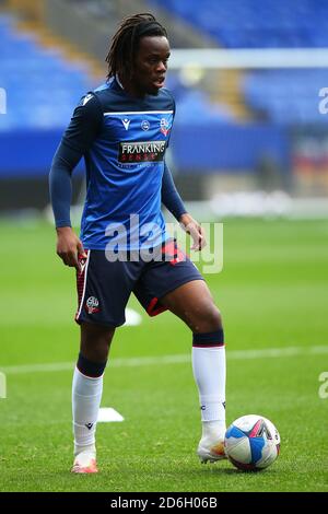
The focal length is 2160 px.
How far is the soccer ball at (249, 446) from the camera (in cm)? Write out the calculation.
Endpoints: (252, 414), (252, 470)
Actual size: about 28.1 cm
Apparent size = 470 - 414 = 56 px
Distance = focal length * actual size / apparent size = 2160 * 28.1 / 56 = 1083.9 cm
